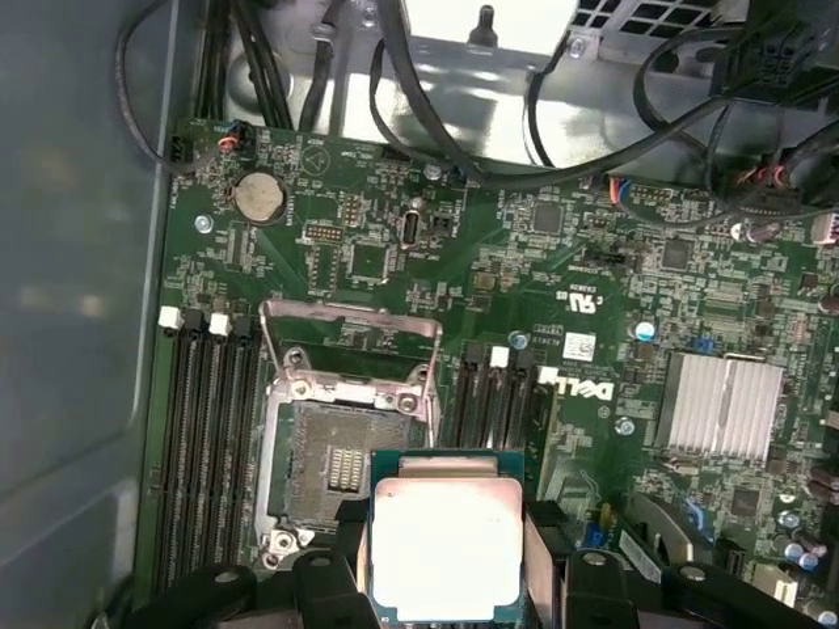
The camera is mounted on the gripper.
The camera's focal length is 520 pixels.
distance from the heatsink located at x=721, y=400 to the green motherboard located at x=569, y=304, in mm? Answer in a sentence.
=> The distance from the heatsink located at x=721, y=400 to the green motherboard located at x=569, y=304 is 77 millimeters.
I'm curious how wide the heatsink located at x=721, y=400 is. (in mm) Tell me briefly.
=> Width-wise, the heatsink located at x=721, y=400 comes in at 47 millimeters.
